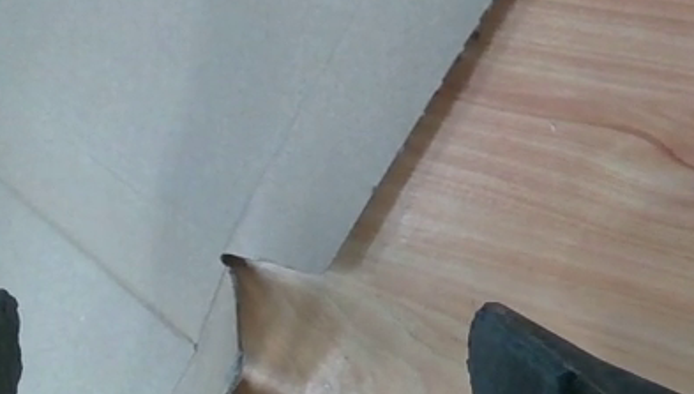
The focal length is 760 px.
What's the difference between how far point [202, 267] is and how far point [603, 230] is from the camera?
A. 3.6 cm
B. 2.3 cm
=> A. 3.6 cm
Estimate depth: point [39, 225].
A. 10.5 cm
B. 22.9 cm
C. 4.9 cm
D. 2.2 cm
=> B. 22.9 cm
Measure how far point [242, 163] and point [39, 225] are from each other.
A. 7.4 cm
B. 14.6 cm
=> A. 7.4 cm
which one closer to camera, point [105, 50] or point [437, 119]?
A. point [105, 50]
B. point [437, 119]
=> B. point [437, 119]
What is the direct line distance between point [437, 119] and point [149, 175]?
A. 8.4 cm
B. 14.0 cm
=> A. 8.4 cm
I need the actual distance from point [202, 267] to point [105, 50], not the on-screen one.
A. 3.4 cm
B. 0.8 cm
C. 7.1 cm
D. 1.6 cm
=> C. 7.1 cm
